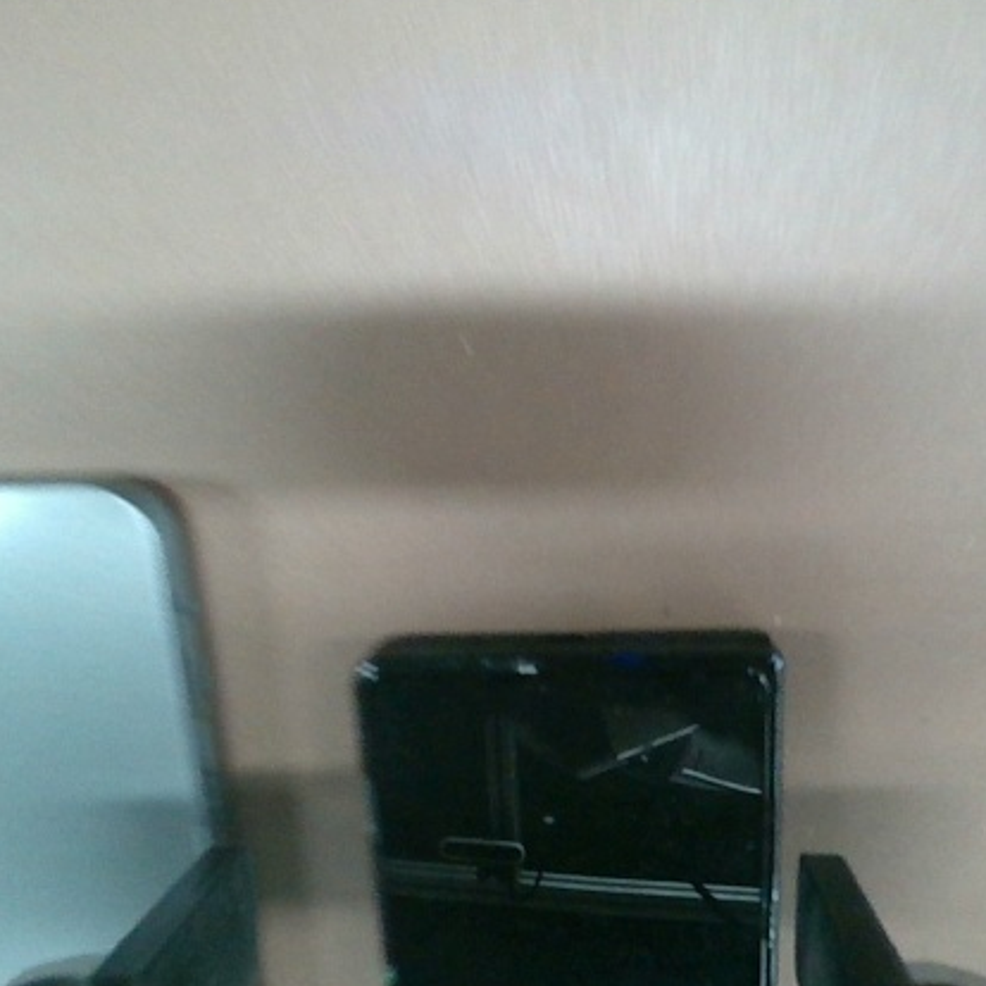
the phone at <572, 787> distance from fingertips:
2.6 centimetres
